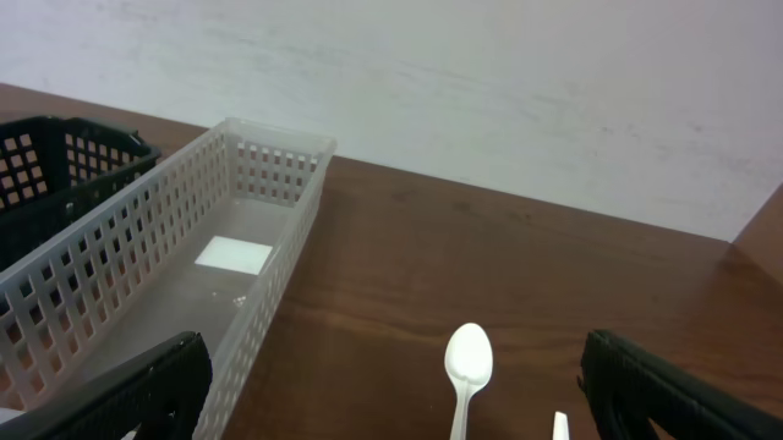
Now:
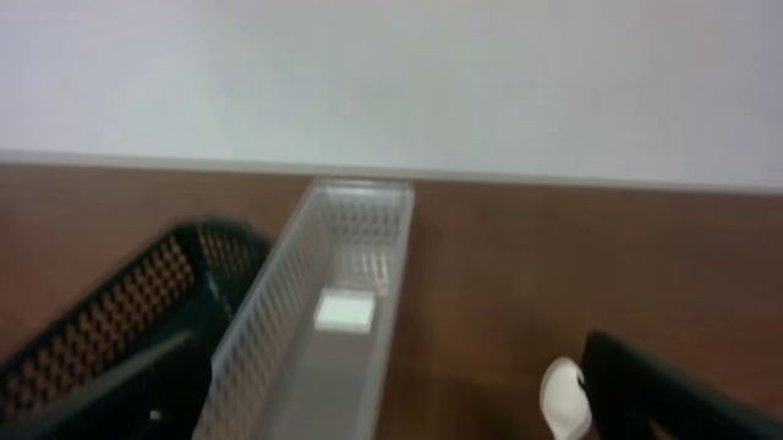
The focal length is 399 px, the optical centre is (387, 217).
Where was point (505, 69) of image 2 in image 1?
[438, 66]
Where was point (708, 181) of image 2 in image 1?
[593, 211]
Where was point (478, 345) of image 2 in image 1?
[383, 304]
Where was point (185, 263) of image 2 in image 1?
[35, 164]
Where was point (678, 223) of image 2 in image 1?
[570, 235]
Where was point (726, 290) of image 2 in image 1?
[608, 288]
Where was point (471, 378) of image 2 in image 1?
[372, 332]
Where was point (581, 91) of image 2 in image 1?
[501, 102]
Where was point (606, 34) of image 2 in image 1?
[527, 53]
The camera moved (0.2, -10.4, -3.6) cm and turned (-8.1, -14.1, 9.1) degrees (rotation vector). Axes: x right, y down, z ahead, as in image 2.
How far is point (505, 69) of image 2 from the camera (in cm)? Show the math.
Match in image 1: (438, 66)
Lens distortion: small
Corrected for the turn = (438, 66) rotated by (8.1, 14.1, -9.1) degrees = (517, -30)
Shift in y = -30 − 69 = -99 px
Pixels from centre = -30 − 217 = -247 px
Depth = (focal length × move down − pixels from centre × move ahead) / shift = (399 × (-10.4) − (-247) × (-3.6)) / (-99) = (-4149.6 − 889.2) / (-99) = -5038.8 / (-99) = 50.9 cm
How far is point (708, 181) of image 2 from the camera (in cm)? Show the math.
Match in image 1: (593, 211)
Lens distortion: small
Corrected for the turn = (593, 211) rotated by (8.1, 14.1, -9.1) degrees = (735, 99)
Shift in y = 99 − 181 = -82 px
Pixels from centre = 99 − 217 = -118 px
Depth = (focal length × move down − pixels from centre × move ahead) / shift = (399 × (-10.4) − (-118) × (-3.6)) / (-82) = (-4149.6 − 424.8) / (-82) = -4574.4 / (-82) = 55.8 cm
